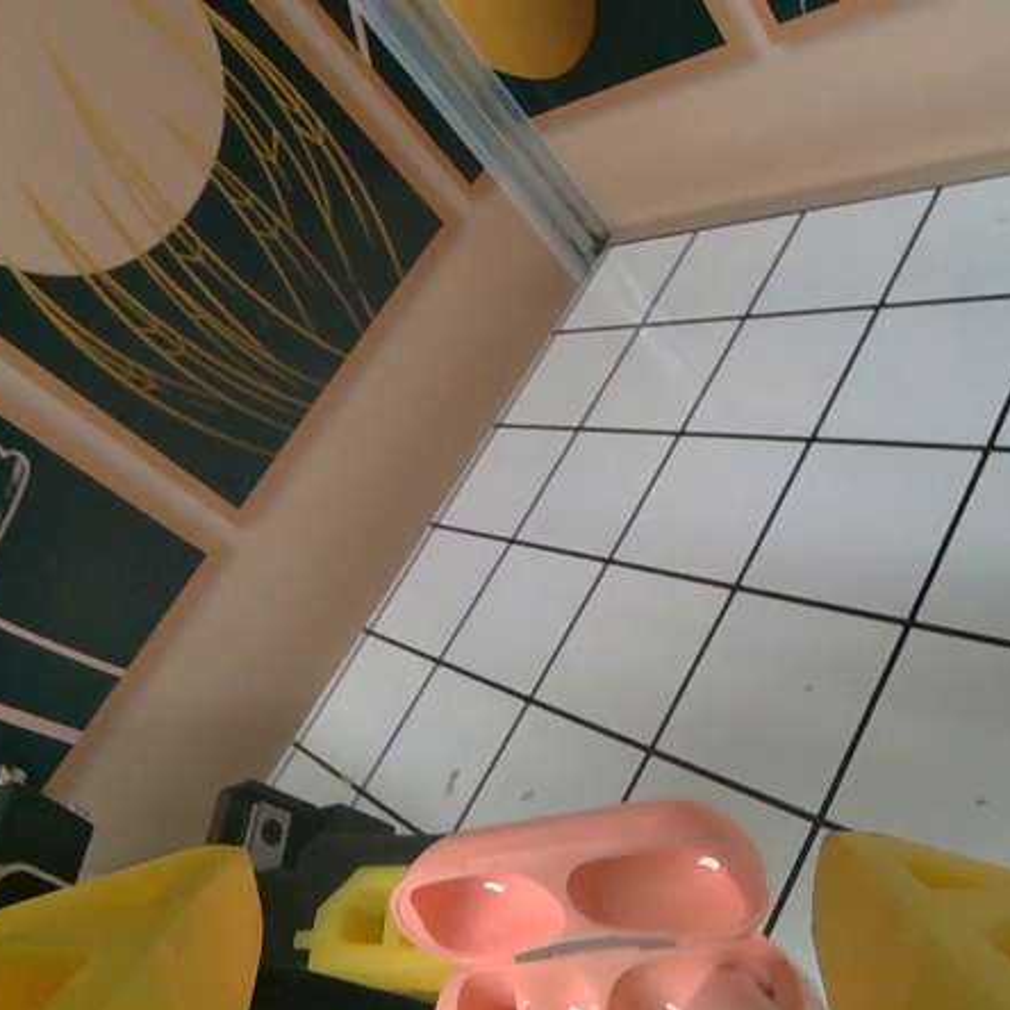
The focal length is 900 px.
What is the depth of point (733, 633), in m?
0.47
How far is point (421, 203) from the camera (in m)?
0.77
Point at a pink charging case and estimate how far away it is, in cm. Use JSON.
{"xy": [606, 945], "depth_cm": 13.6}
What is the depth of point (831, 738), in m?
0.40
